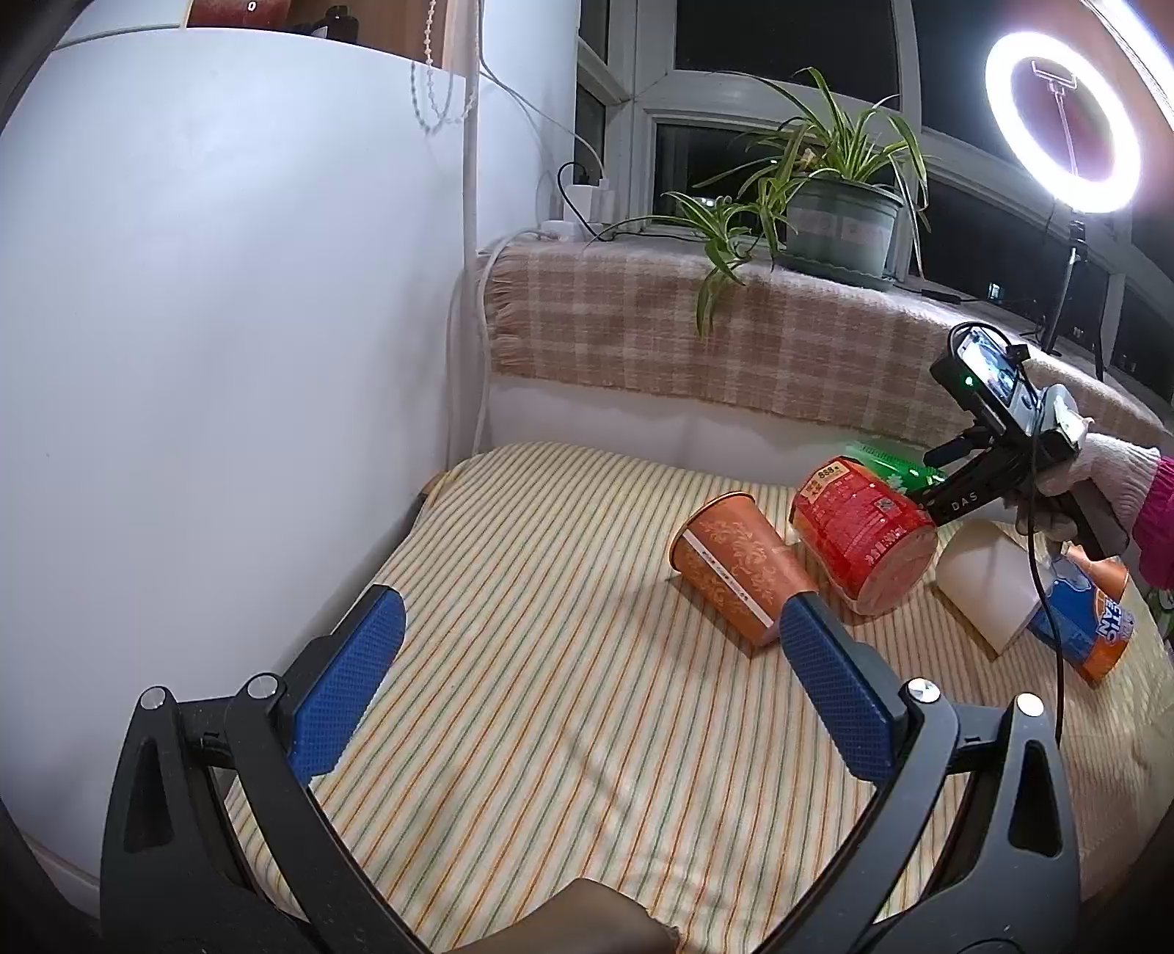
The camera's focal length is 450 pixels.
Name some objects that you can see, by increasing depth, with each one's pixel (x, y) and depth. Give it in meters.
orange paper cup: [728, 550]; 0.260 m
green potted plant: [825, 199]; 0.378 m
plaid blanket: [784, 343]; 0.379 m
white power adapter: [595, 205]; 0.552 m

